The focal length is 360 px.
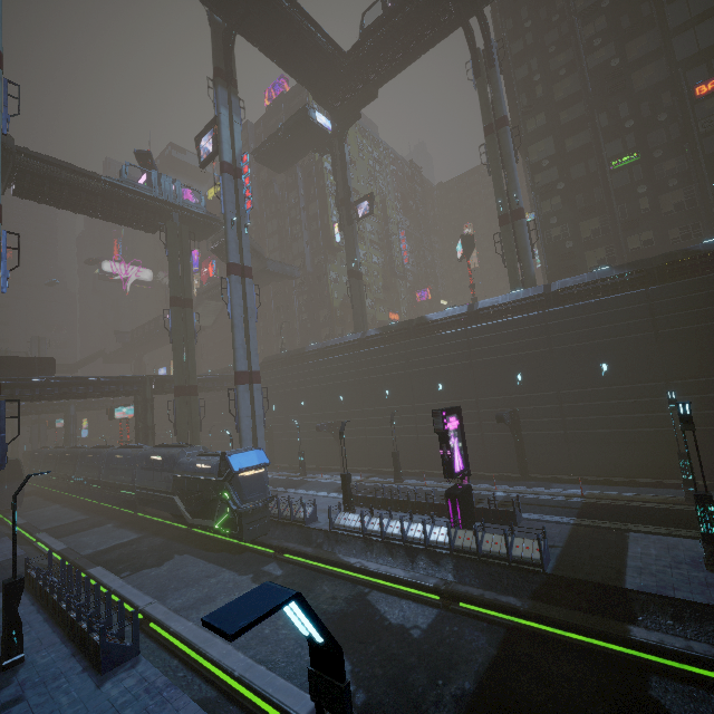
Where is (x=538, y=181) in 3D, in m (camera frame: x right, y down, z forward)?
(18.31, -17.75, 36.06)

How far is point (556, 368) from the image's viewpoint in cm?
2600

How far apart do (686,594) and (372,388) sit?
27.1 metres

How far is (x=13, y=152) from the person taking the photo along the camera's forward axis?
29.1m

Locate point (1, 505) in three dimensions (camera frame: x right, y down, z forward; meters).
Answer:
(-34.65, 14.52, 34.81)

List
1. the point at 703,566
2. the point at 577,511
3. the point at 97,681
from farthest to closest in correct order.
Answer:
the point at 577,511 → the point at 703,566 → the point at 97,681

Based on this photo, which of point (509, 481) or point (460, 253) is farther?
point (460, 253)

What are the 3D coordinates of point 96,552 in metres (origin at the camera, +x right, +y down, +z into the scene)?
(-17.09, 12.85, 23.42)

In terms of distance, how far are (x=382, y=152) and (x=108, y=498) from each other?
253 feet

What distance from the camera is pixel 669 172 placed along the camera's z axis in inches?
1217

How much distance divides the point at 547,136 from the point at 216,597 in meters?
45.7

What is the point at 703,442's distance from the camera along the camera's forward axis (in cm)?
2109

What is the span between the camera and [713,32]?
2833cm

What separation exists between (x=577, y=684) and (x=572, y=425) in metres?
18.7

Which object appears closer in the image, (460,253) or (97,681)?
(97,681)

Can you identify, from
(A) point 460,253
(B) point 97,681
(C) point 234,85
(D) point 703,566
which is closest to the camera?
(B) point 97,681

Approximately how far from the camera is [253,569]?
60.2 feet

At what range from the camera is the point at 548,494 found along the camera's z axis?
21.6m

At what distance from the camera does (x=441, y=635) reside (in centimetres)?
1186

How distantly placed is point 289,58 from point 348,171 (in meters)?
12.7

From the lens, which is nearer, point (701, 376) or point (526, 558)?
point (526, 558)

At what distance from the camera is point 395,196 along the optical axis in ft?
253

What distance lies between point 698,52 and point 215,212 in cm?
7584
